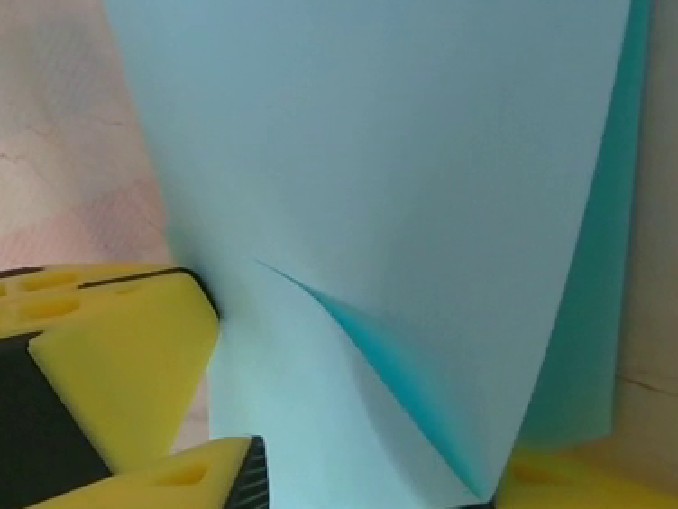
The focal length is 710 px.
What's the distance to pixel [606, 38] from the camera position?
Roughly 6.1 cm from the viewpoint.

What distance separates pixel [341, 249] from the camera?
10.5 cm.

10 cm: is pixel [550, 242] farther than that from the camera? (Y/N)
N.

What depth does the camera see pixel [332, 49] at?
I'd say 8.7 cm.

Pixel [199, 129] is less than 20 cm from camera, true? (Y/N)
Y.

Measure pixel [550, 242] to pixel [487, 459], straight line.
Around 2.6 cm, point to point.

